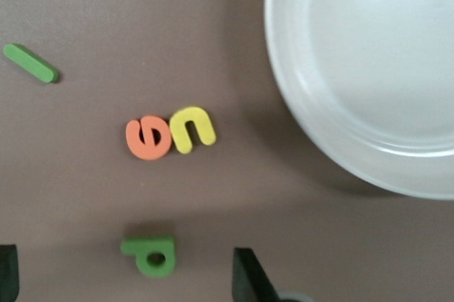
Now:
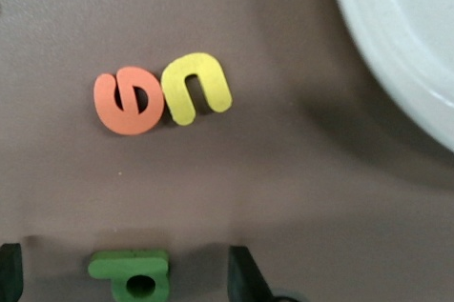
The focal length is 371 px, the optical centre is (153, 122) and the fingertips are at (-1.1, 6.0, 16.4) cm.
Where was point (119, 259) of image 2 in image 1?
[141, 241]
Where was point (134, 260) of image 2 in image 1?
[151, 242]
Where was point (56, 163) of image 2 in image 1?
[100, 178]
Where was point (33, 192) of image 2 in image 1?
[84, 197]
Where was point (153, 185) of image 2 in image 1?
[164, 192]
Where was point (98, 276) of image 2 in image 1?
[127, 254]
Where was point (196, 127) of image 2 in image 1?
[192, 153]
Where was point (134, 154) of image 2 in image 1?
[151, 172]
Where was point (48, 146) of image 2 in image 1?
[94, 167]
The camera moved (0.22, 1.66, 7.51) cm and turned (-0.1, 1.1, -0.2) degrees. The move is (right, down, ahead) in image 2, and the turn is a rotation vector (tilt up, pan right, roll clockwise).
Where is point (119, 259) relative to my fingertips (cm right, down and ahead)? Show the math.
Match in image 1: (141, 241)
Lens distortion: small
Without the rotation = (141, 241) rotated by (0.1, -1.1, 0.2) degrees = (133, 240)
Disparity in y = 240 − 259 = -19 px
Pixels from centre = 240 − 122 = 118 px
Depth = (focal length × move down − pixels from centre × move ahead) ÷ disparity = (371 × 1.66 − 118 × 7.51) ÷ (-19) = (615.86 − 886.18) ÷ (-19) = -270.32 ÷ (-19) = 14.2 cm
Right of the camera = (x − centre x) × depth ÷ focal length = (119 − 153) × 14.2 ÷ 371 = -1.3 cm
Down from the camera = (y − centre y) × depth ÷ focal length = (259 − 122) × 14.2 ÷ 371 = 5.2 cm
From the fingertips = (right, down, depth) − fingertips = (-1.3, 5.2, 14.2) − (-1.1, 6.0, 16.4) = (-0.2, -0.8, -2.2) cm
Is that point where the fingertips would close? yes
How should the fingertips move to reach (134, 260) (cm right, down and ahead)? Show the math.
Match in image 1: (151, 242)
Lens distortion: small
Without the rotation = (151, 242) rotated by (0.1, -1.1, 0.2) degrees = (143, 241)
Disparity in y = 241 − 260 = -19 px
Pixels from centre = 241 − 122 = 119 px
Depth = (focal length × move down − pixels from centre × move ahead) ÷ disparity = (371 × 1.66 − 119 × 7.51) ÷ (-19) = (615.86 − 893.69) ÷ (-19) = -277.83 ÷ (-19) = 14.6 cm
Right of the camera = (x − centre x) × depth ÷ focal length = (134 − 153) × 14.6 ÷ 371 = -0.7 cm
Down from the camera = (y − centre y) × depth ÷ focal length = (260 − 122) × 14.6 ÷ 371 = 5.4 cm
From the fingertips = (right, down, depth) − fingertips = (-0.7, 5.4, 14.6) − (-1.1, 6.0, 16.4) = (0.4, -0.6, -1.8) cm
Is that point where the fingertips would close? yes
